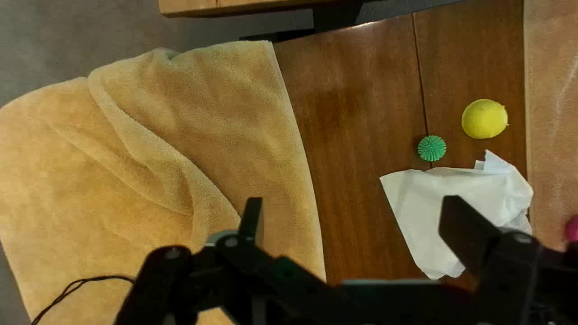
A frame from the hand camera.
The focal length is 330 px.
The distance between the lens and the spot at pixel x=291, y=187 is 21 inches.
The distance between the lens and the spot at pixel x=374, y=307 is 3 inches.
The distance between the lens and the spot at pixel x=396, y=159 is 21 inches.
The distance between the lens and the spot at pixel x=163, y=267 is 4 inches.
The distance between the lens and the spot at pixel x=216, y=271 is 4 inches.
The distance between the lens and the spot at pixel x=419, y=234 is 21 inches.
